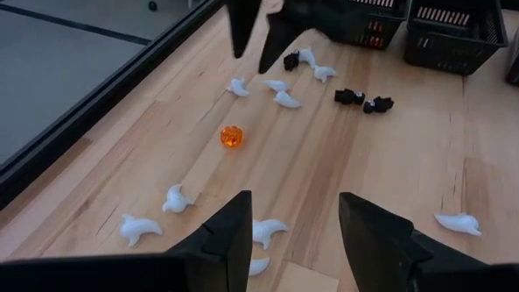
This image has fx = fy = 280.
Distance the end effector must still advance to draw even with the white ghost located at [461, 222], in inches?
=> Still 4.3 in.
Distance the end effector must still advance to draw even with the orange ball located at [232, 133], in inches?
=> Still 7.3 in.
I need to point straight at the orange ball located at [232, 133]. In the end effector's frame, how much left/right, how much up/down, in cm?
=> The gripper should go 6.2 cm to the left and 2.1 cm down.
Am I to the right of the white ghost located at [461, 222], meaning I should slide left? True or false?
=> false
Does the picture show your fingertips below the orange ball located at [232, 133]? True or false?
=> True.
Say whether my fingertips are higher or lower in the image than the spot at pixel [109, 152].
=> The fingertips are lower in the image.
